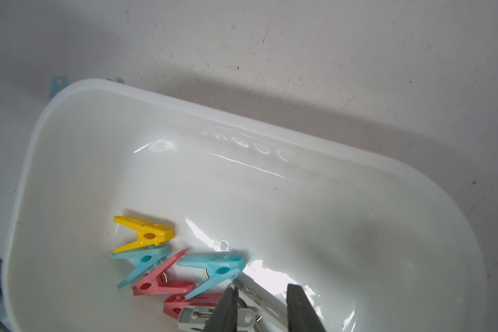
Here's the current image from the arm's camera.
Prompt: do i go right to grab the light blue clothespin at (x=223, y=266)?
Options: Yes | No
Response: No

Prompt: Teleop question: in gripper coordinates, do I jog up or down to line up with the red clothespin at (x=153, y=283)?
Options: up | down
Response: down

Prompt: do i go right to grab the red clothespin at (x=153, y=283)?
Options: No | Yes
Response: No

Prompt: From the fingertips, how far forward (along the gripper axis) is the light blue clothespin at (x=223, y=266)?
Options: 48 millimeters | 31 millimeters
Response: 48 millimeters

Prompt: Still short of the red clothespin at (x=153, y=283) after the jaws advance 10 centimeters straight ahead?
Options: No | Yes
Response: No

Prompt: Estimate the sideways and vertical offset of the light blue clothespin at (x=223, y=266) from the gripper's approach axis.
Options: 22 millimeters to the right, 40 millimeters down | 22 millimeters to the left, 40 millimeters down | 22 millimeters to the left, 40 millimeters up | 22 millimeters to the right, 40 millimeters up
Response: 22 millimeters to the left, 40 millimeters down

